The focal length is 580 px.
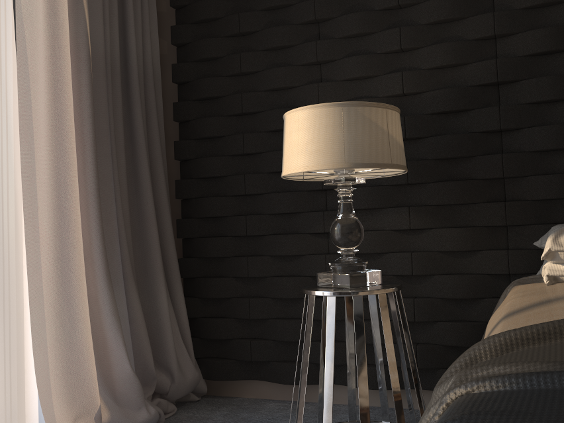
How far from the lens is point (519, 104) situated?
2.33 m

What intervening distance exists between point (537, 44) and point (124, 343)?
2052mm

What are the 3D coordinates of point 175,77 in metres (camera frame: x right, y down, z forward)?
(-0.54, -0.69, 3.01)

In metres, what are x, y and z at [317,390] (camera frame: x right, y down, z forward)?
(0.17, 0.84, 2.76)

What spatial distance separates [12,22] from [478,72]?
1.82 meters

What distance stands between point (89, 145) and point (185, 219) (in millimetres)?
740

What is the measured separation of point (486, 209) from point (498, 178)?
14 centimetres

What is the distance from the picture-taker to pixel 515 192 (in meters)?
2.35

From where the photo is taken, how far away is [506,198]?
2.38 metres

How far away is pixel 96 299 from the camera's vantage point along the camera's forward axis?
7.77 ft

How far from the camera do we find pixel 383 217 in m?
2.57

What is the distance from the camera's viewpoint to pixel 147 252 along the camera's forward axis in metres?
2.72

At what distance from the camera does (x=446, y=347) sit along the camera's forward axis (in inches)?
96.5

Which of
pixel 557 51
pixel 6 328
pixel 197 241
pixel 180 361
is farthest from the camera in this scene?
pixel 197 241

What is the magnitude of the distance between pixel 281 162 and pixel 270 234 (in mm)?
350

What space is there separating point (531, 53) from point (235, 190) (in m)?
1.47

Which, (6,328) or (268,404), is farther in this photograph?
(268,404)

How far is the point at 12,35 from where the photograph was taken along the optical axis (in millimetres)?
2163

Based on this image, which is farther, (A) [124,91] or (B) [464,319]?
(A) [124,91]

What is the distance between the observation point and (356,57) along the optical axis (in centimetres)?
261

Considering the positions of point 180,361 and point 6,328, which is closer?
point 6,328

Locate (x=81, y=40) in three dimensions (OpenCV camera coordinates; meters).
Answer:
(-0.80, -0.69, 2.39)

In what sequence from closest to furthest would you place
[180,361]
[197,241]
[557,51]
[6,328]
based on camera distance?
[6,328] → [557,51] → [180,361] → [197,241]
